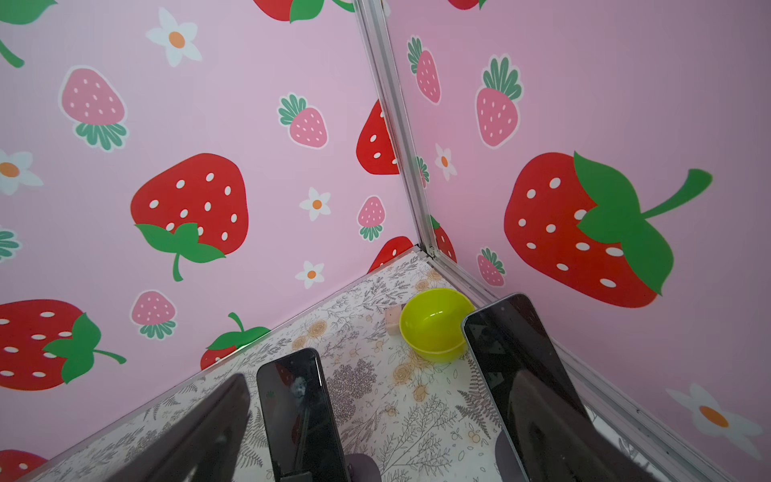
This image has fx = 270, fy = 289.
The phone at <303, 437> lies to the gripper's left.
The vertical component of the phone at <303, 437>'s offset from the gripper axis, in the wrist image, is 204 millimeters down.
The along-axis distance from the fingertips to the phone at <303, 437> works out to 95 millimeters.
